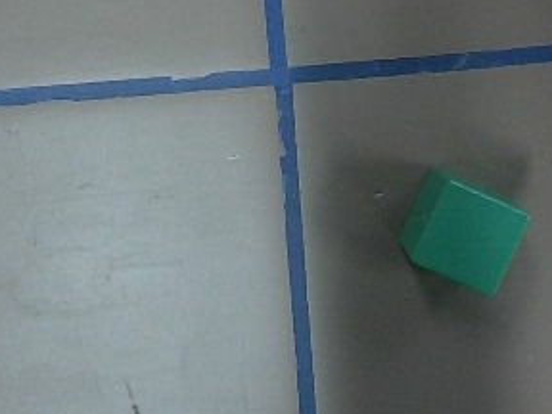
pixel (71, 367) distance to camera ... 21 inches
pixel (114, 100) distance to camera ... 20 inches
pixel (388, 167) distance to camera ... 20 inches
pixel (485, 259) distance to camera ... 19 inches
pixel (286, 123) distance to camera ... 20 inches
